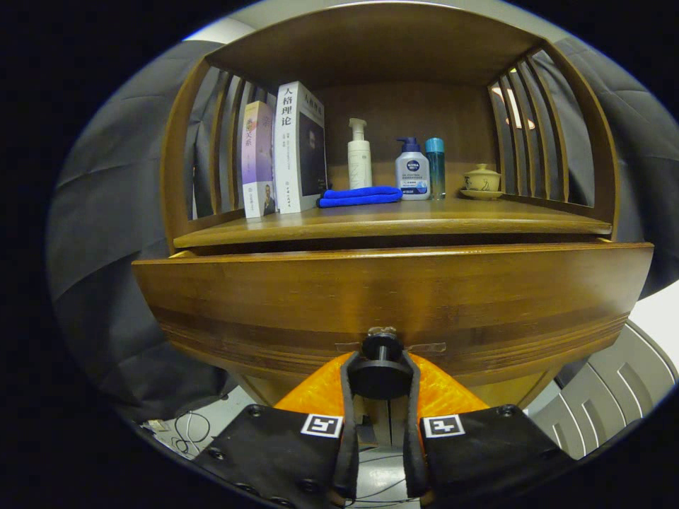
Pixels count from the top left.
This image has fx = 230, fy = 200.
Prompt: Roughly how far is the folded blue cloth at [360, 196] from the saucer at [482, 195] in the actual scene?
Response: 226 mm

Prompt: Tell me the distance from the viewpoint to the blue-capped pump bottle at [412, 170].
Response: 370 mm

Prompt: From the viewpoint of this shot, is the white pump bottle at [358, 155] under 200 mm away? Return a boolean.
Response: false

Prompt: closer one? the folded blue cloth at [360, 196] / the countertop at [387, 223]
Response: the countertop

